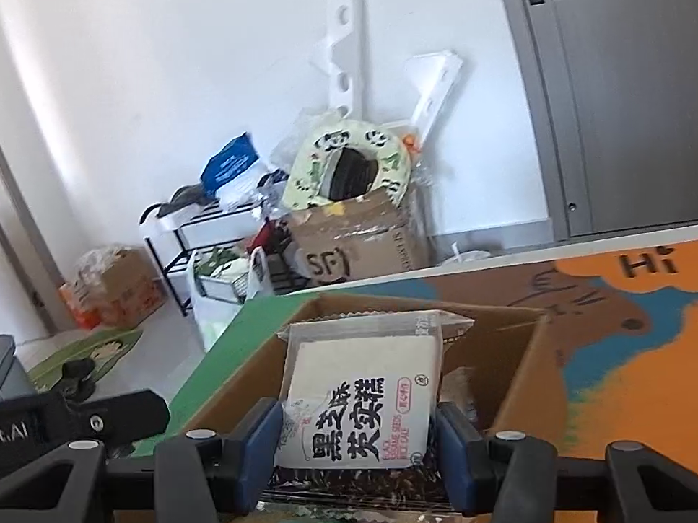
Query: How broad is the white snack pack?
Result: 38mm
Query: The box at (361,238) and the white snack pack: which of them is farther from the lens?
Result: The box
